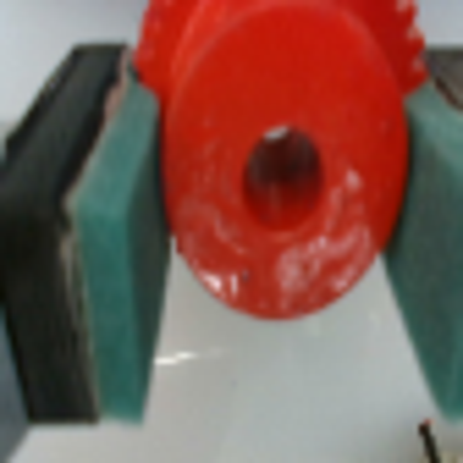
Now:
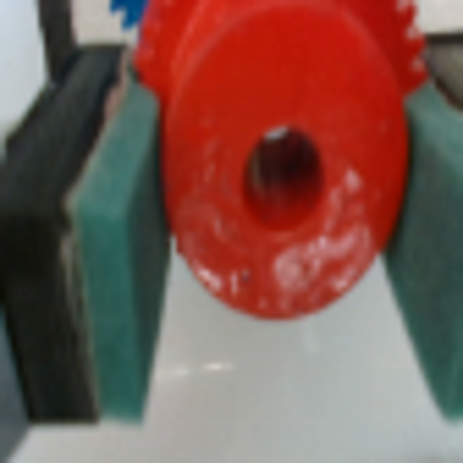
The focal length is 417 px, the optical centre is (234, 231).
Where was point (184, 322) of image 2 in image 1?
[176, 344]
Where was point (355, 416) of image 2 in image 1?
[359, 442]
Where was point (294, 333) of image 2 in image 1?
[295, 356]
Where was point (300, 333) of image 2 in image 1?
[301, 356]
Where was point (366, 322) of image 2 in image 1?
[372, 344]
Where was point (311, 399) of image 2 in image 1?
[312, 425]
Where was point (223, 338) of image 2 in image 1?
[218, 362]
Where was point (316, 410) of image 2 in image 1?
[318, 437]
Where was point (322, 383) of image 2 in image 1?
[324, 408]
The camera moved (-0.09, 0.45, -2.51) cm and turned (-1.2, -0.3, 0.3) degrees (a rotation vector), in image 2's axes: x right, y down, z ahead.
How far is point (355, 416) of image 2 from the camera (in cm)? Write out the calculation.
Match in image 1: (359, 442)
Lens distortion: too large to triangulate
Estimated depth ≈ 36.0 cm
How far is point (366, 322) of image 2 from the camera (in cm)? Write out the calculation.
Match in image 1: (372, 344)
Lens distortion: too large to triangulate
Estimated depth ≈ 32.6 cm
